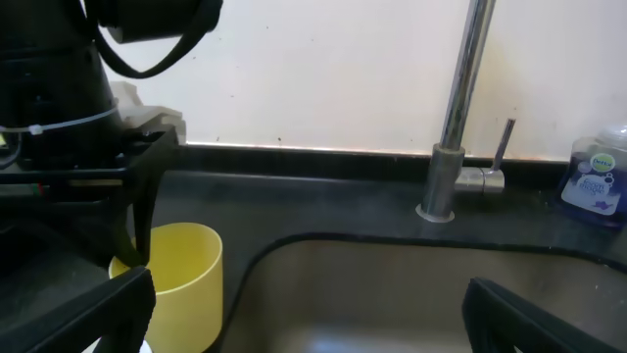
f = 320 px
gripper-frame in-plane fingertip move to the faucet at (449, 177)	15.8 cm to the right / 10.5 cm down
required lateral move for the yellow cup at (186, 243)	left
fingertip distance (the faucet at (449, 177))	32.7 cm
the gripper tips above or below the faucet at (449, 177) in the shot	below
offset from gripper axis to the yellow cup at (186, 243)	10.3 cm to the left / 9.4 cm down
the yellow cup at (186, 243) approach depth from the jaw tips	12.7 cm
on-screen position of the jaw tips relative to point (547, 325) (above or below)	above
